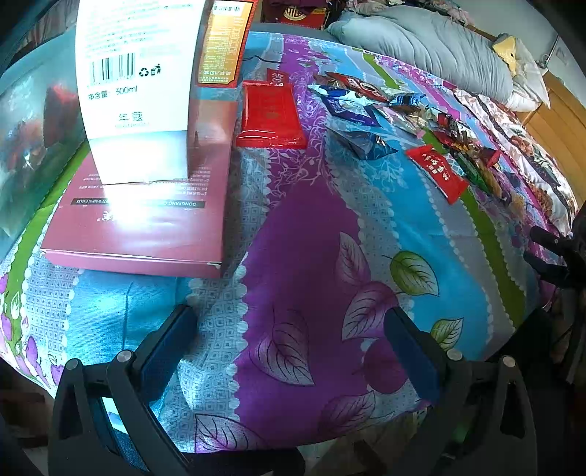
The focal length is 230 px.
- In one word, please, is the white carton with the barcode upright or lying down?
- Upright
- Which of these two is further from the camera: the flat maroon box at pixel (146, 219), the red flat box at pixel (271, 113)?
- The red flat box
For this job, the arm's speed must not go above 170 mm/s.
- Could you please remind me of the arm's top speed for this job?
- The arm's top speed for this job is 170 mm/s.
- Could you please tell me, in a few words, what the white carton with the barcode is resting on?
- A flat maroon box
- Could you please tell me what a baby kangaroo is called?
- A joey
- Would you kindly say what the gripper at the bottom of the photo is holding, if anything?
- The gripper isn't holding anything.
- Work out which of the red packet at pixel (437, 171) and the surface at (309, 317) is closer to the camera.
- The surface at (309, 317)
